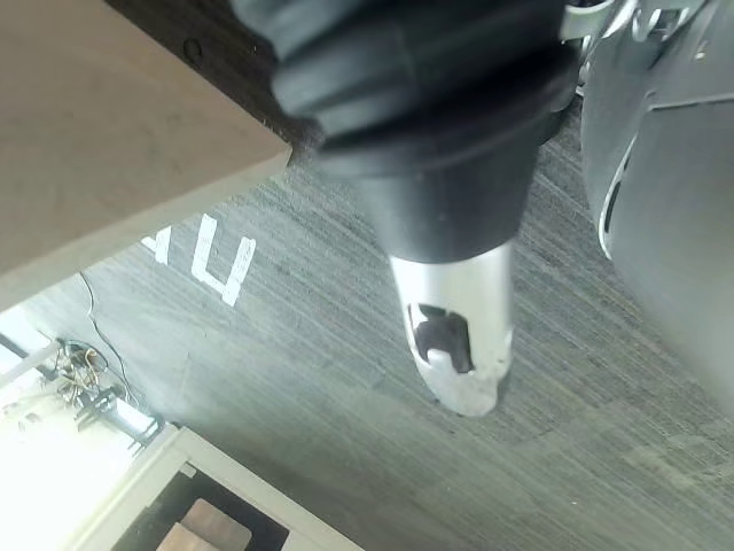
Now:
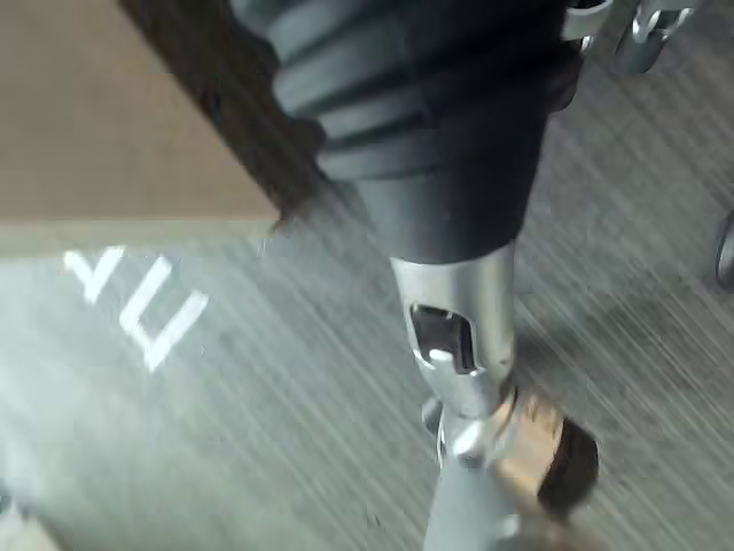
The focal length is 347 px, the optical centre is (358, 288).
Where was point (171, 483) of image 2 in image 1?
[277, 383]
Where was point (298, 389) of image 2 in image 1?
[352, 297]
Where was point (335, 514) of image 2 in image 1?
[406, 383]
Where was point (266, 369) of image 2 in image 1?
[321, 286]
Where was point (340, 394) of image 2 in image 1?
[387, 294]
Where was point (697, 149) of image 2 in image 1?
out of view
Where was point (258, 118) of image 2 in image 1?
[240, 50]
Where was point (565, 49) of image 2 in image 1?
on the gripper
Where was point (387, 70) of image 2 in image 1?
on the gripper
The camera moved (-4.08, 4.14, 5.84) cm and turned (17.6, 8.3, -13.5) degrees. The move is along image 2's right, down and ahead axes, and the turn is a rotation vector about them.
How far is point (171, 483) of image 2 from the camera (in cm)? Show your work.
In image 1: (277, 383)
Lens distortion: small
Without the rotation = (277, 383) rotated by (-17.6, -8.3, 13.5) degrees = (167, 487)
Shift in x = 167 - 171 = -4 px, too small to triangulate
Depth by eye ≈ 78.3 cm
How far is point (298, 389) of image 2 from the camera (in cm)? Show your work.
In image 1: (352, 297)
Lens distortion: small
Without the rotation = (352, 297) rotated by (-17.6, -8.3, 13.5) degrees = (284, 400)
Shift in x = 284 - 298 = -14 px
Pixels from centre = 284 - 358 = -74 px
Depth = (focal length * move right - pixels from centre * move ahead) / shift = (347 * (-4.08) - (-74) * 5.84) / (-14) = (-1415.76 - (-432.16)) / (-14) = -983.6 / (-14) = 70.3 cm
